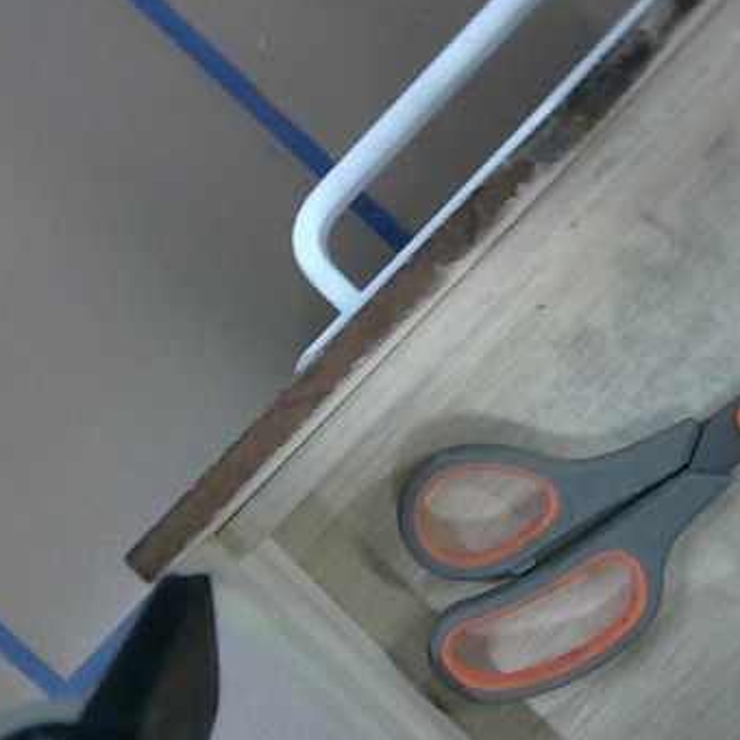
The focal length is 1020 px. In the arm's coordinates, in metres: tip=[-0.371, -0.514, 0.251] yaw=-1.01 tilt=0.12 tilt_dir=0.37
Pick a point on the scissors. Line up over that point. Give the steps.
Scissors: pixel (577, 534)
Where the gripper would land: (491, 434)
Gap right in the picture: about 0.024 m
Gap up in the picture: about -0.028 m
Picture right, in the arm's axes = (cos(yaw), sin(yaw)) = (cos(-1.01), sin(-1.01)) = (0.532, -0.847)
Picture up, in the arm's axes = (-sin(yaw), cos(yaw)) = (0.847, 0.532)
Move = gap right * picture right + gap up * picture up = 0.024 * (0.532, -0.847) + (-0.028) * (0.847, 0.532) = (-0.011, -0.035) m
Goal = tip + move = (-0.371, -0.514) + (-0.011, -0.035) = (-0.382, -0.549) m
Length of the move = sqrt((-0.011)^2 + (-0.035)^2) = 0.037 m
Lined up already (within 0.02 m)? 0.037 >= 0.02, so no
